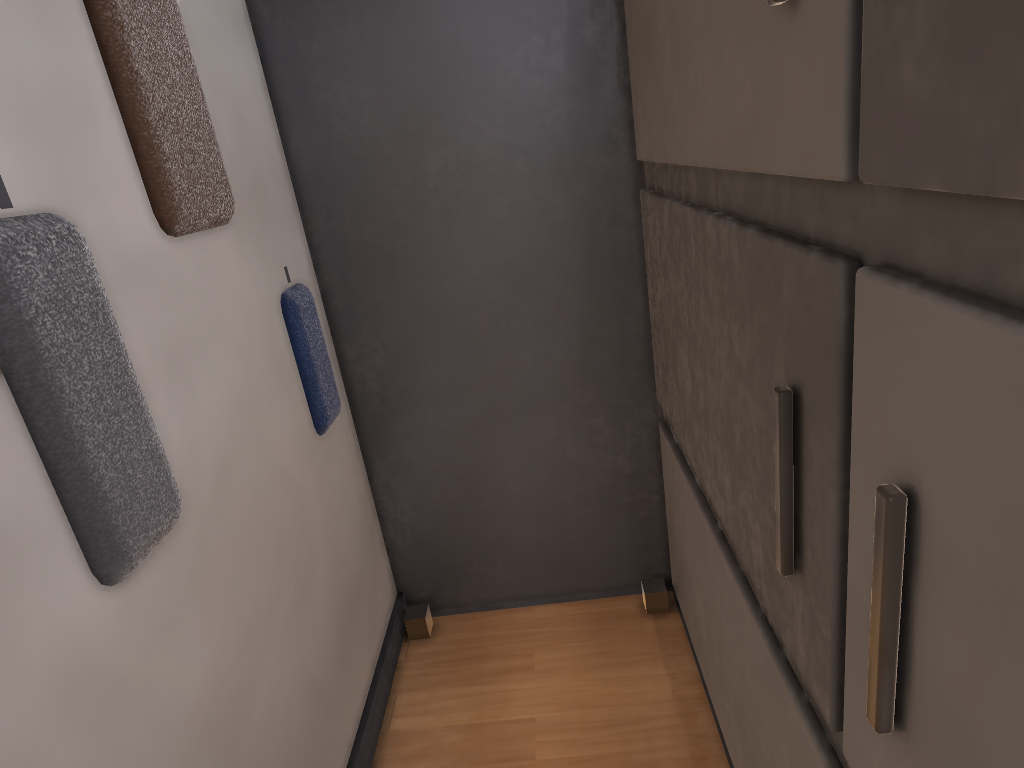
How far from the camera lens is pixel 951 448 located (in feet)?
1.529

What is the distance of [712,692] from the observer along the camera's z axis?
5.271ft

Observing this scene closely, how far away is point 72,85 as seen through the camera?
92.9 cm

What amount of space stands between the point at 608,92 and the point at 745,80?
3.056 feet

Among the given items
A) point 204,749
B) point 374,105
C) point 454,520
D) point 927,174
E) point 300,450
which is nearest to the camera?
point 927,174

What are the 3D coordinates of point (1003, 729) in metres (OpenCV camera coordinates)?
(0.343, 0.241, 0.450)

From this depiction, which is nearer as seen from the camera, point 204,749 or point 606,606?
point 204,749

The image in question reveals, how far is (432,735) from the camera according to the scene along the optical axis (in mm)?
1733

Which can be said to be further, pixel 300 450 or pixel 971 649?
pixel 300 450

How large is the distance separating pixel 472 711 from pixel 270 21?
6.170 ft

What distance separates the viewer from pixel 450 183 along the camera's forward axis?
172.2 centimetres

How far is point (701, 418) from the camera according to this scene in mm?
1298

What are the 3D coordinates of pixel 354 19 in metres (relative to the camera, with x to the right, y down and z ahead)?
(-0.389, -0.900, 1.594)

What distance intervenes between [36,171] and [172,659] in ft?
2.343

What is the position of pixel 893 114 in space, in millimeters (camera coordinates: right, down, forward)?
(285, -201, 482)

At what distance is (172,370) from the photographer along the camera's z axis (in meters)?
1.076

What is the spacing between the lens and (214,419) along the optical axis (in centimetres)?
118.5

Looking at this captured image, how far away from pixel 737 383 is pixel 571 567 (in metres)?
1.289

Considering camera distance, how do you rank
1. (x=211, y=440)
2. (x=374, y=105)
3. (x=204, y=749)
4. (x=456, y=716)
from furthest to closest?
(x=456, y=716), (x=374, y=105), (x=211, y=440), (x=204, y=749)

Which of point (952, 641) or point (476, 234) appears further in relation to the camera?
point (476, 234)

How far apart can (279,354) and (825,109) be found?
4.090 ft

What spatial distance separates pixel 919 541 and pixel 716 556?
844 mm

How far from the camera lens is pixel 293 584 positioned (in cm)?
141.3
